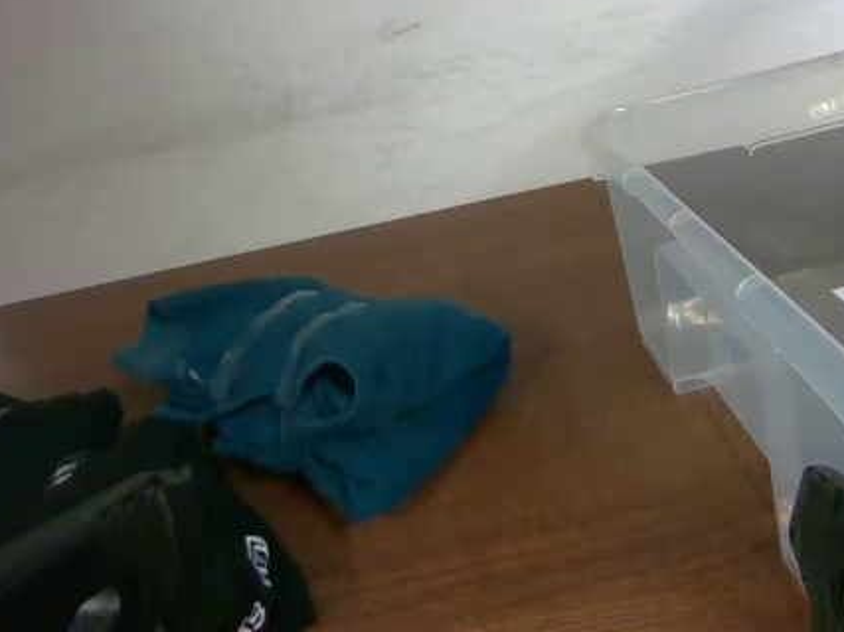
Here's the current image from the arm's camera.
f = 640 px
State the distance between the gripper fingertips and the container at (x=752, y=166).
32.8 centimeters
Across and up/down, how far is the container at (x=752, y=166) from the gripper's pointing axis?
right: 15.1 centimeters, down: 3.2 centimeters
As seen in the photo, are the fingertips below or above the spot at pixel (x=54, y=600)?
above
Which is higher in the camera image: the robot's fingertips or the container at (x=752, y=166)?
the container at (x=752, y=166)
